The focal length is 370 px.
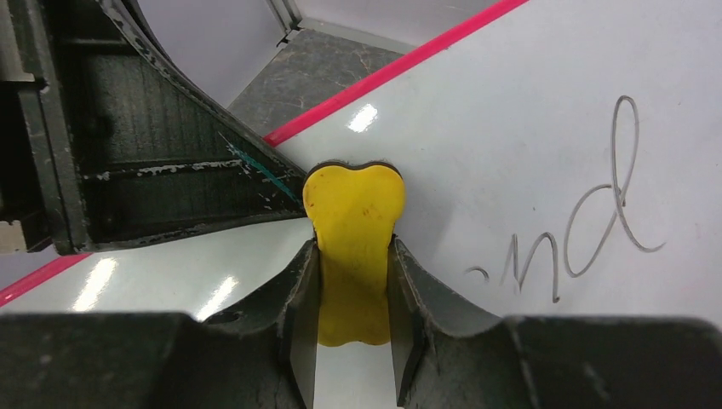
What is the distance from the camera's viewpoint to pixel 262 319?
71 mm

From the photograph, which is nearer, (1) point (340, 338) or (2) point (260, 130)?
(1) point (340, 338)

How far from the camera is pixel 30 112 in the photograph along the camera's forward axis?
0.100 m

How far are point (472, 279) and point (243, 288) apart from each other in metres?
0.107

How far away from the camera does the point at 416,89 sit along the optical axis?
0.548 feet

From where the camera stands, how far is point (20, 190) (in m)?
0.108

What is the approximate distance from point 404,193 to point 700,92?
0.580 ft

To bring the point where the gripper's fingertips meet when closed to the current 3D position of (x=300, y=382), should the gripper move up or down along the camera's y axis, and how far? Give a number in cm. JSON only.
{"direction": "down", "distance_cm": 2.1}

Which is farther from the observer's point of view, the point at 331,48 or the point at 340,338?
the point at 331,48

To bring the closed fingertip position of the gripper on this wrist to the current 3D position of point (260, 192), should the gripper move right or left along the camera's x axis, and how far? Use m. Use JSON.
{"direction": "left", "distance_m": 0.036}

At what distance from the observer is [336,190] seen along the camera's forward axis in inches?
5.10

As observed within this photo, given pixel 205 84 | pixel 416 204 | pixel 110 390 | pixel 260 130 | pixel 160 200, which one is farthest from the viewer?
pixel 205 84

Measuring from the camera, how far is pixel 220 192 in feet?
0.445

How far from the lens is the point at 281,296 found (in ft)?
0.287

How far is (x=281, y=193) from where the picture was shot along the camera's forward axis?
0.144m

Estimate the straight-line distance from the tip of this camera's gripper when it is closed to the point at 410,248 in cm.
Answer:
3.4

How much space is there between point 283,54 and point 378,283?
500 millimetres

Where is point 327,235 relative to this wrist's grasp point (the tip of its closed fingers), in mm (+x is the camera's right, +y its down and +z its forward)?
(-10, -6, -19)

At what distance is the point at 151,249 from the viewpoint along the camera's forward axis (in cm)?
15.5

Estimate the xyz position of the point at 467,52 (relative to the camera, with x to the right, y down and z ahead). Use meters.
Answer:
(0.050, -0.071, 0.169)

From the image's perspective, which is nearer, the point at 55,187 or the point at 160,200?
the point at 55,187

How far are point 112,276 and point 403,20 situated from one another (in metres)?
0.444

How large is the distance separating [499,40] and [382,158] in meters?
0.079

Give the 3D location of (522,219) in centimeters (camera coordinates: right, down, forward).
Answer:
(8.0, 0.7, 17.9)

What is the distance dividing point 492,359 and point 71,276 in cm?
17.4

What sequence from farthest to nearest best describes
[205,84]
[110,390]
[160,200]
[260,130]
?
[205,84], [260,130], [160,200], [110,390]

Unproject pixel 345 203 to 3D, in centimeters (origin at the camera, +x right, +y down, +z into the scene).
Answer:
(-0.5, -0.1, 13.0)
